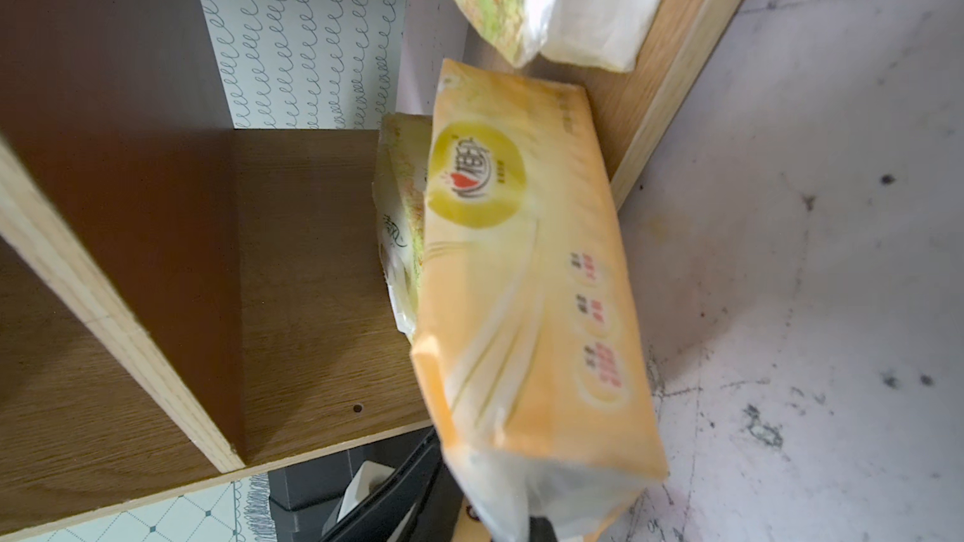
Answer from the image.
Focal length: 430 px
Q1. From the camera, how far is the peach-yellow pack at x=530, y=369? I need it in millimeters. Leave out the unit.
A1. 93

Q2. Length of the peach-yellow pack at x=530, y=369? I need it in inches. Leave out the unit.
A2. 5.2

